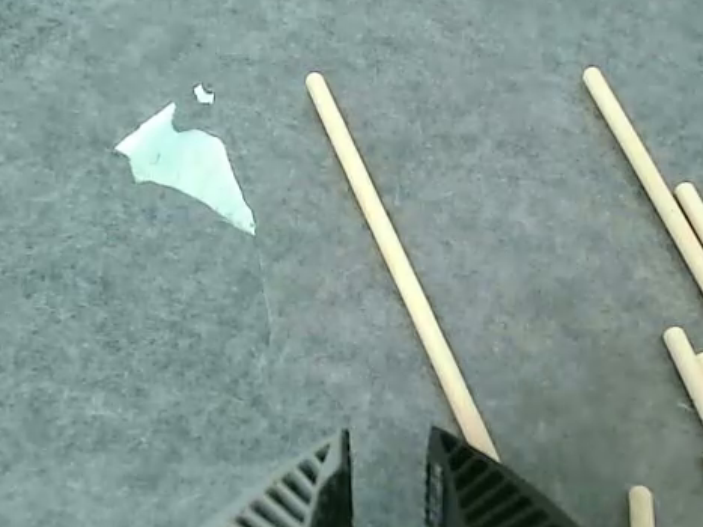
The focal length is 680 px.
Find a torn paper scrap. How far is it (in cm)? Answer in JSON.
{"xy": [188, 161], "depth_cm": 18.9}
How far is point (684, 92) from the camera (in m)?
0.226
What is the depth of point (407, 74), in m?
0.211
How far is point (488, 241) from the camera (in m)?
0.195
